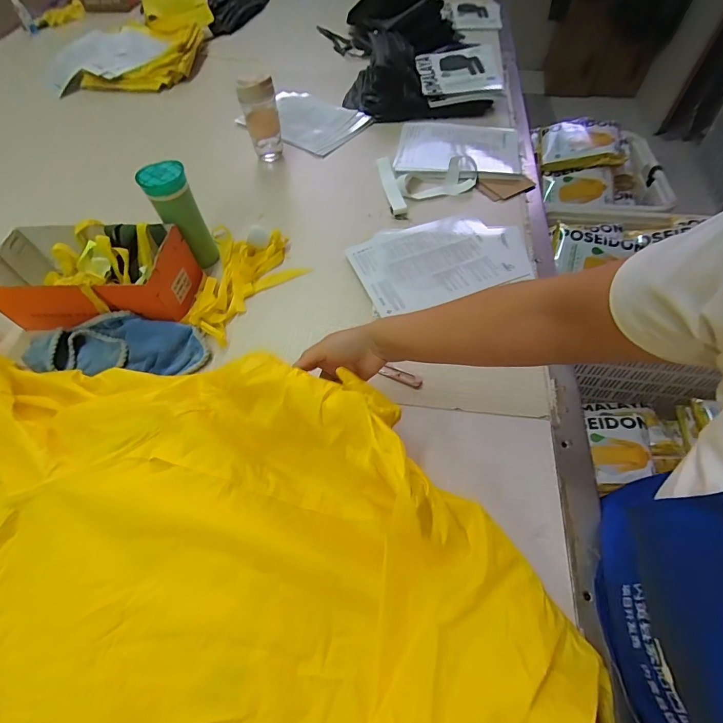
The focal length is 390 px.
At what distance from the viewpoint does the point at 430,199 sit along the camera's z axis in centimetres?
89.6

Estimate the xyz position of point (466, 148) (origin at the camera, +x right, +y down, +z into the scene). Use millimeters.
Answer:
(294, -594, 1089)

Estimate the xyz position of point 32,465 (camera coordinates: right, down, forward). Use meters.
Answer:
(-0.396, 0.126, 0.469)

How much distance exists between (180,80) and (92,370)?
3.564ft

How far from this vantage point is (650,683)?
329 mm

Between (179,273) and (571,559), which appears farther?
(179,273)

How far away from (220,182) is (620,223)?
5.394 ft

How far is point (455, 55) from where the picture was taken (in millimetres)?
1320

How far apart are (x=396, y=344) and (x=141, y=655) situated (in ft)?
1.373

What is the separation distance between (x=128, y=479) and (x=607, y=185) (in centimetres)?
211.9

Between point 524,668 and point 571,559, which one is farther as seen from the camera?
point 571,559

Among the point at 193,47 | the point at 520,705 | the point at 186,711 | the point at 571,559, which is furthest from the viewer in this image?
the point at 193,47

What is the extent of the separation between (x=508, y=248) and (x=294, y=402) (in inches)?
21.77

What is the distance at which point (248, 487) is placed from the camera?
1.571 feet

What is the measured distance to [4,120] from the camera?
52.95 inches

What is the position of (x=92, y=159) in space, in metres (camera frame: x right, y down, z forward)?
(-0.964, -0.724, 1.394)

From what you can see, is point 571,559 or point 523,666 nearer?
point 523,666

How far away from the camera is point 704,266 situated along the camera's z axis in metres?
0.241

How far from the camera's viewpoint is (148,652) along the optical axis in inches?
15.43

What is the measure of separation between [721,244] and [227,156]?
1498 mm

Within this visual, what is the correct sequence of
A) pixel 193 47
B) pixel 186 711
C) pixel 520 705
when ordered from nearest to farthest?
1. pixel 520 705
2. pixel 186 711
3. pixel 193 47

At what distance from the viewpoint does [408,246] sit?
766mm

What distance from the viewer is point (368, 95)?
107.2 centimetres
